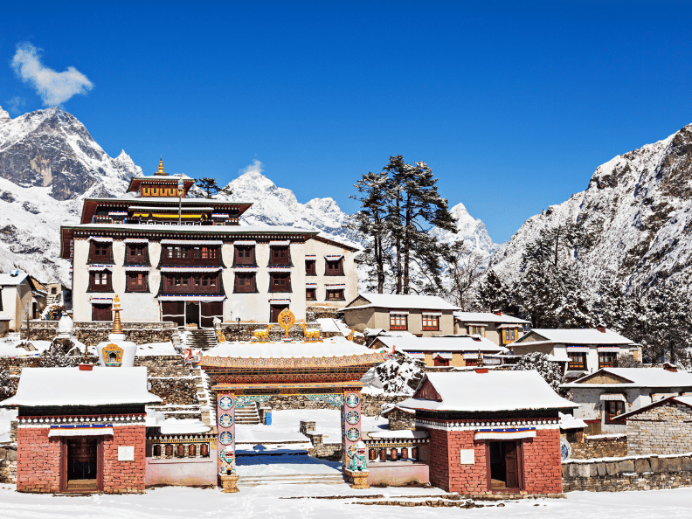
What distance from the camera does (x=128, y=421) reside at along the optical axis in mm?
20341

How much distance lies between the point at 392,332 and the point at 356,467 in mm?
31680

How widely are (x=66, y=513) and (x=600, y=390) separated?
31.4m

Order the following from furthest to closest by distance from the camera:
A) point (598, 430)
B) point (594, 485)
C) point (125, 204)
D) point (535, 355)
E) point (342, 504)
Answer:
point (125, 204)
point (535, 355)
point (598, 430)
point (594, 485)
point (342, 504)

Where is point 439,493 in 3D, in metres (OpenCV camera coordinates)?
(2.69, 6.74, 21.46)

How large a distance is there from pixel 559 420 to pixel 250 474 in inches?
372

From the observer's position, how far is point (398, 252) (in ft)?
219

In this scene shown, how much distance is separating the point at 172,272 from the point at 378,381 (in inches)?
787

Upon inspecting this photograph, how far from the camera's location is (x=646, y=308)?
6297 cm

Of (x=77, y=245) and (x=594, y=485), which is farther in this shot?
(x=77, y=245)

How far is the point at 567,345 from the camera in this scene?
5379cm

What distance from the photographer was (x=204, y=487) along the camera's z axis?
21132mm

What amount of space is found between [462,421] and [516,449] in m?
2.00

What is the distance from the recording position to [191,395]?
36563 millimetres

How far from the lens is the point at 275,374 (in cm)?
2201

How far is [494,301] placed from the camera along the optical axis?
7102 cm

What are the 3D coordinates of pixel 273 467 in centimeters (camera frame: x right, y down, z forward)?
(-228, 654, 2307)

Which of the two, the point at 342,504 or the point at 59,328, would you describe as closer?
the point at 342,504

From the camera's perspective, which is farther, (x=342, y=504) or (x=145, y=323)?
(x=145, y=323)

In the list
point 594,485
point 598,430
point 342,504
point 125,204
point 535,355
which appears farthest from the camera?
point 125,204

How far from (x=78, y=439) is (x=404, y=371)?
76.1ft

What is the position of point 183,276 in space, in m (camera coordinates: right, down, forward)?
(-12.06, 1.27, 54.02)

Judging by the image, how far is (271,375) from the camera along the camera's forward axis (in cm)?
2202
